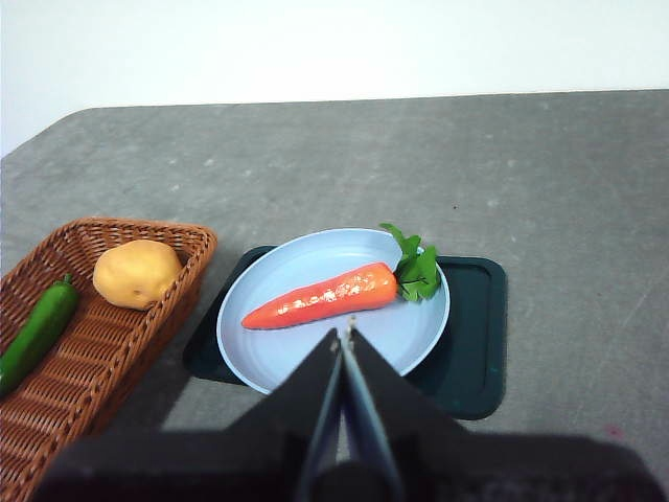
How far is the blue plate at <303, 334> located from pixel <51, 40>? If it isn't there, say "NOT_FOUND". 79.8 centimeters.
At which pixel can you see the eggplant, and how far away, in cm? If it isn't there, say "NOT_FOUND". NOT_FOUND
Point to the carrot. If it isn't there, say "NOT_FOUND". <319, 296>
